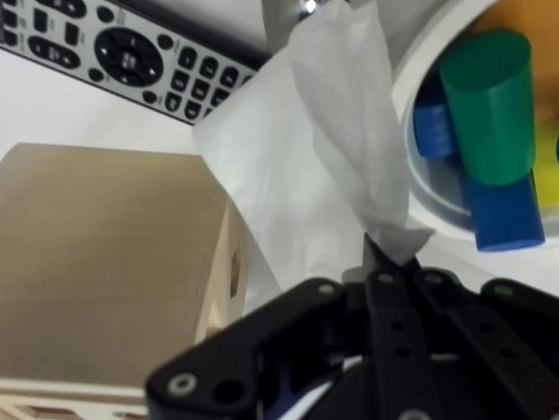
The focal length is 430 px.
- farther of pixel (378, 56) and pixel (98, 83): Pixel (98, 83)
- distance between pixel (378, 140) and pixel (98, 83): 0.134 m
- distance camera to pixel (184, 282): 0.211 m
- depth to pixel (490, 53): 0.145 m
- pixel (457, 259) observed depth: 0.323 m
- camera-to-pixel (73, 37) distance: 0.184 m
- pixel (378, 140) depth estimate: 0.147 m
